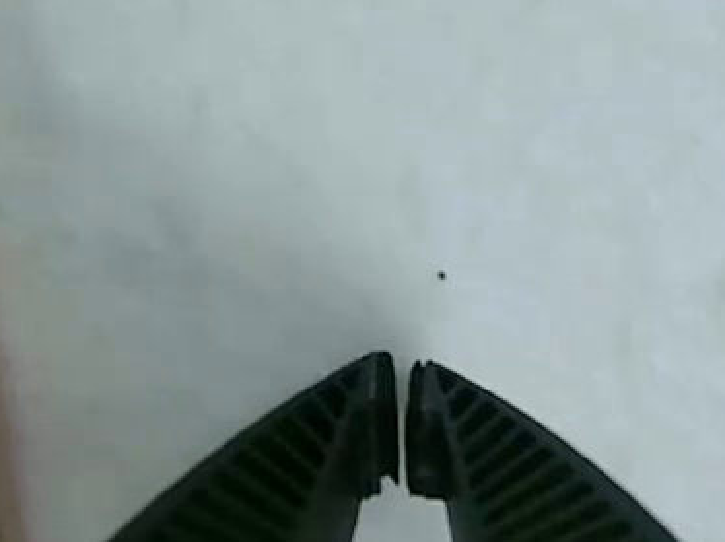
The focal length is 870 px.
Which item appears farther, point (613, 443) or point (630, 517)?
point (613, 443)

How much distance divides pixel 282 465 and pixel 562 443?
0.110 feet

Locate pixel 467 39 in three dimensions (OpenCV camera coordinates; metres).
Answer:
(0.014, -0.030, 0.114)

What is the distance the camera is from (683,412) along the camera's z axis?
124mm

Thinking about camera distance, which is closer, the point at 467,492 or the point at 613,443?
the point at 467,492

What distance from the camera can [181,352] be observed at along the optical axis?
0.411 ft

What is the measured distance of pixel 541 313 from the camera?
122 millimetres

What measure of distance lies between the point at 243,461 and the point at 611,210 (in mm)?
58

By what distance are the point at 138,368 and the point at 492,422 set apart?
0.166 feet

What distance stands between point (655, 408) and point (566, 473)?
0.032 m

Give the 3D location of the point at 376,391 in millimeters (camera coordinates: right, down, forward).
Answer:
(2, 16, 115)

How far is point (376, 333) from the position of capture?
0.405 ft

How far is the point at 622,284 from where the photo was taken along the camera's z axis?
0.120 meters

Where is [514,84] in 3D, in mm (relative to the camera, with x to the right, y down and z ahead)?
(20, -25, 115)

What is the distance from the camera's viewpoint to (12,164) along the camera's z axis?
120 mm

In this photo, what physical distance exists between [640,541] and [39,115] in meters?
0.090

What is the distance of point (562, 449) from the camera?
0.103m

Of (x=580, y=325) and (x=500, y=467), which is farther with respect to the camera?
(x=580, y=325)

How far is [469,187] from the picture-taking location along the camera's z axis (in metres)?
0.118

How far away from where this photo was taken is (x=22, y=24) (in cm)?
11.6
